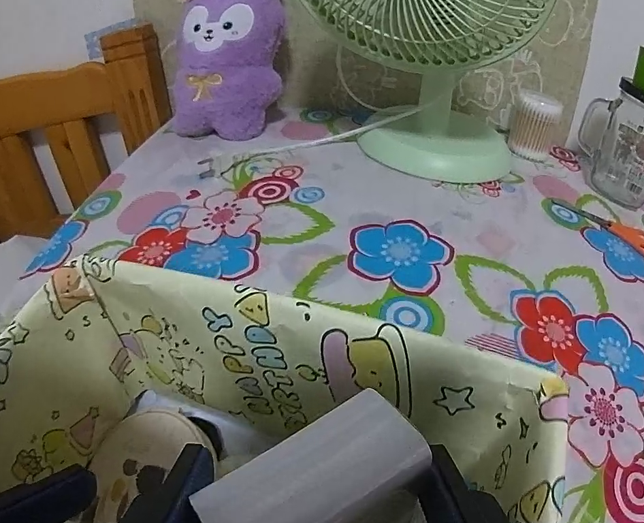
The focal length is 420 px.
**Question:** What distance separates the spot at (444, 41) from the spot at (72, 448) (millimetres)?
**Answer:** 358 millimetres.

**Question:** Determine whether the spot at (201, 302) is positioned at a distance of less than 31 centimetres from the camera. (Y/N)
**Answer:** Y.

